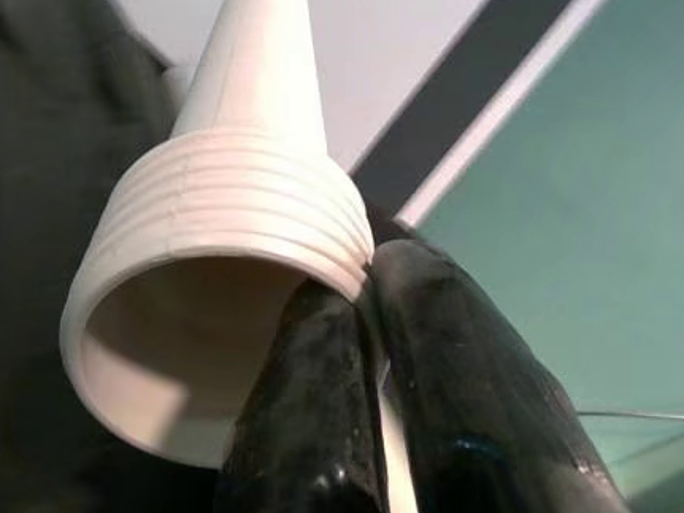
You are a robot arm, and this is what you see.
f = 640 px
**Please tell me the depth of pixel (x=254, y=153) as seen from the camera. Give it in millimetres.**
It's roughly 87 millimetres from the lens.

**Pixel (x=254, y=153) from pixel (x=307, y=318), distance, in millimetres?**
It comes to 26 millimetres.

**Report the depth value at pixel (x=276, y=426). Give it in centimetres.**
Looks like 6.3 centimetres.

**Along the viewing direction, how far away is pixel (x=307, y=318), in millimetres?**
Looks like 76 millimetres.

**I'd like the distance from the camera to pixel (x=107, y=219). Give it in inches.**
Approximately 3.4 inches.

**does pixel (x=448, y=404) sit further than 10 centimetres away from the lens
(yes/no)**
No

